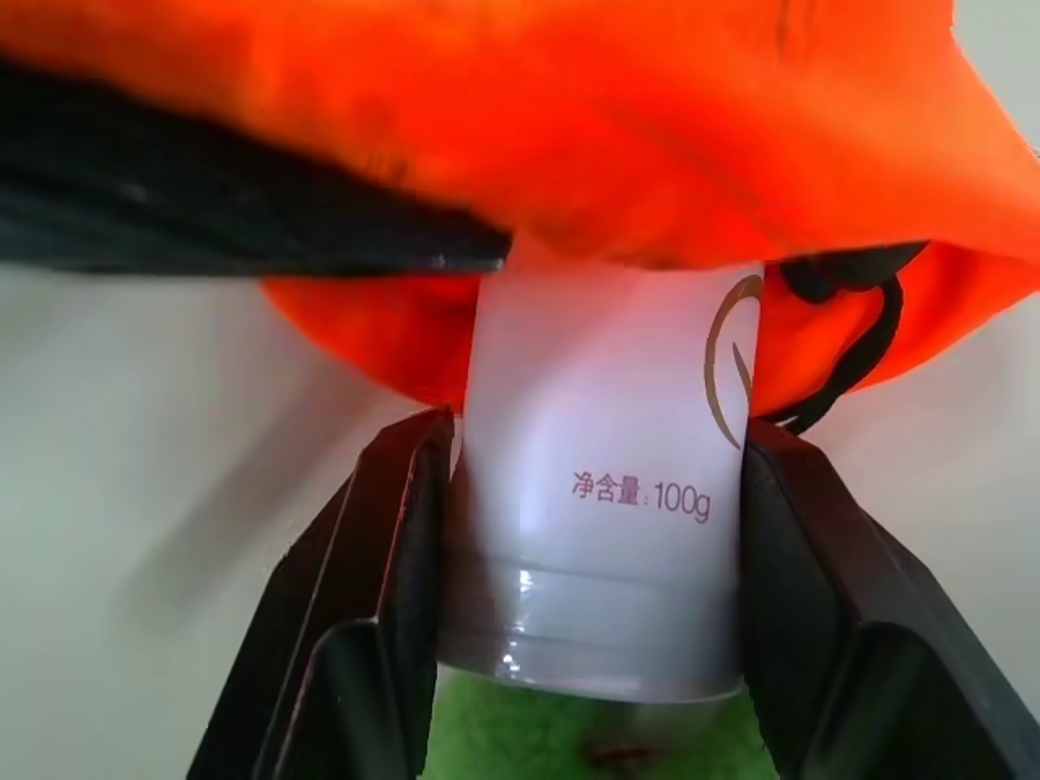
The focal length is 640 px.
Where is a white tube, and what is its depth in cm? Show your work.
Pixel: (605, 522)
Opposite edges: (589, 696), (614, 270)
Apparent size = √((614 − 589)² + (696 − 270)²) = 427 px
True size ≈ 4.9 cm
Depth = focal length × true size ÷ apparent size = 640 × 4.9 ÷ 427 = 7.3 cm
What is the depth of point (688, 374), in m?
0.077
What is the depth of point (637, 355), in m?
0.077
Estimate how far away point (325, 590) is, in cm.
6.1
